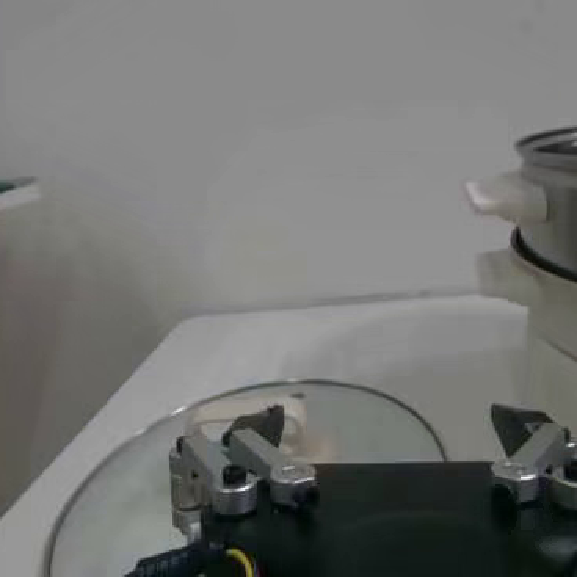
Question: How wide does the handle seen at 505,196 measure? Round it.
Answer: 4 cm

